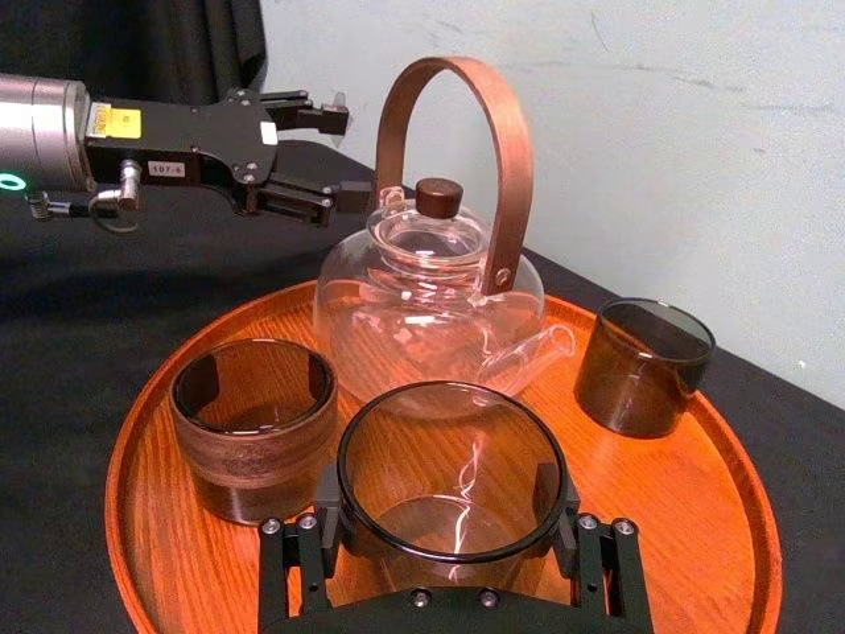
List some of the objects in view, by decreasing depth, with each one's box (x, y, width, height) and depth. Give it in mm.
- glass teapot: [314, 58, 260, 344], 275 mm
- round orange wooden tray: [106, 283, 676, 351], 247 mm

